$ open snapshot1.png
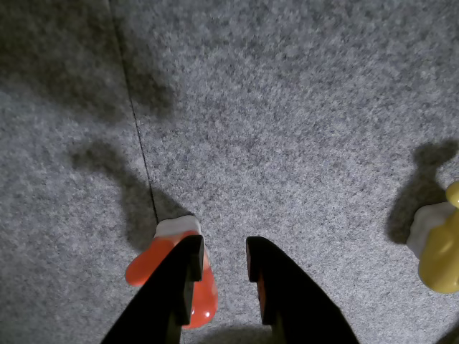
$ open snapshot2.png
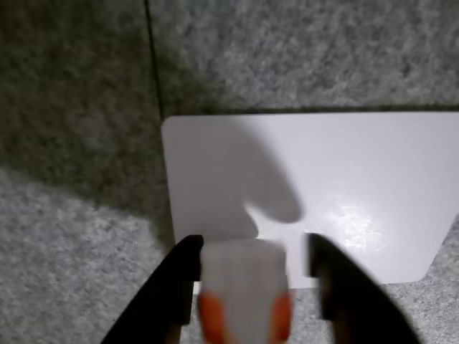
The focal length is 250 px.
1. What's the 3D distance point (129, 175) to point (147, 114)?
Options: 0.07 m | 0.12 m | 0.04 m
0.04 m
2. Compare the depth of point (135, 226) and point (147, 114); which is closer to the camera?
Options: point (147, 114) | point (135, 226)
point (147, 114)
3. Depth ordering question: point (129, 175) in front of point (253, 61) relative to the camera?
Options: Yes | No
No
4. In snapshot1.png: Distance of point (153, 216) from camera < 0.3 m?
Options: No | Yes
Yes
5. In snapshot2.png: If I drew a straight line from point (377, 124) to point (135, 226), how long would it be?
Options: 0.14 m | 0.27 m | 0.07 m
0.14 m
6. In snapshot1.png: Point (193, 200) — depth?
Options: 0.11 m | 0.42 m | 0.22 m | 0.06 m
0.22 m
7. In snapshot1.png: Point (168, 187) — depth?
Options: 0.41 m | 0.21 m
0.21 m
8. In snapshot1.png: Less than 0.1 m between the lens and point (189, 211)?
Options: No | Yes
No
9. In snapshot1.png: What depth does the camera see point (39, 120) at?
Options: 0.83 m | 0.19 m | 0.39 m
0.19 m
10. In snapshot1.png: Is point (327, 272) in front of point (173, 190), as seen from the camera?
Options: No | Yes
No
